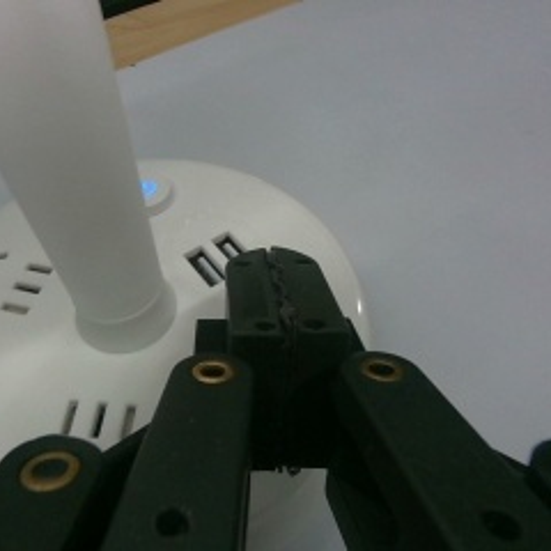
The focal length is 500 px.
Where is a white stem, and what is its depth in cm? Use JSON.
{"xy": [67, 173], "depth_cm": 7.6}
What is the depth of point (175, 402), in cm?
6.6
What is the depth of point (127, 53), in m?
0.271
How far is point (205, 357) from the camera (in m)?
0.076
